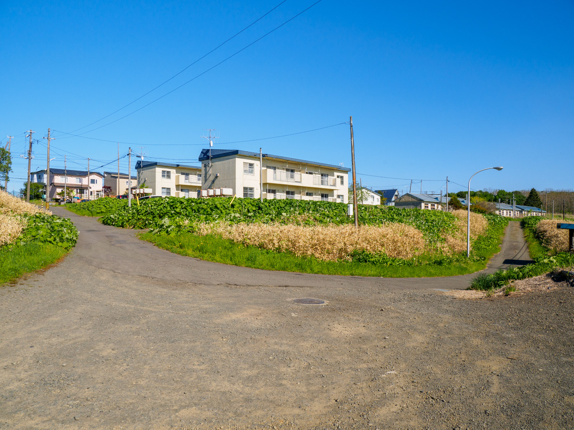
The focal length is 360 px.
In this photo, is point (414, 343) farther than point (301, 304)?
No

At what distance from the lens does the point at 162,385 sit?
3850mm

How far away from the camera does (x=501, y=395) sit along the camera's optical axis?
12.0ft

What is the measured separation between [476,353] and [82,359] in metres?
5.01

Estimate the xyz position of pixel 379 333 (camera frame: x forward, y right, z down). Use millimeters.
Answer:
(5625, 1428, 1845)

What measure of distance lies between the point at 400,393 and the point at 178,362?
2594 millimetres

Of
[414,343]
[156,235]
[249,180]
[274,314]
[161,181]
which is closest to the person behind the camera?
[414,343]

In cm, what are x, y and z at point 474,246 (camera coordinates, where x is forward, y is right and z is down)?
(3198, 1654, 280)

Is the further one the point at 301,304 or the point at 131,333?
the point at 301,304

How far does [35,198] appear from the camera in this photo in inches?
2552

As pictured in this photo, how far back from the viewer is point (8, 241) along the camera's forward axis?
11.5 metres

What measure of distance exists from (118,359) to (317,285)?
6.72 metres

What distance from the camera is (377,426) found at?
3.19m

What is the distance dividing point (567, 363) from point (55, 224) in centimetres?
1637

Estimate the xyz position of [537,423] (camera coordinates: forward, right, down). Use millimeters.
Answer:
(3170, 2188, 1821)

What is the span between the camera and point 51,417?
3.26 m

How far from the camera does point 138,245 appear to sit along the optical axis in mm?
16750

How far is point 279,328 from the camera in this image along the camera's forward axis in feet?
19.2

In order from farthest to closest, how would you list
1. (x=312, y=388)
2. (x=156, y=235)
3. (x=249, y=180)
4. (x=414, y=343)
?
(x=249, y=180) → (x=156, y=235) → (x=414, y=343) → (x=312, y=388)

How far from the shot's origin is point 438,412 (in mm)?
3389

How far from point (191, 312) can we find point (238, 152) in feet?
118

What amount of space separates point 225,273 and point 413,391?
857cm
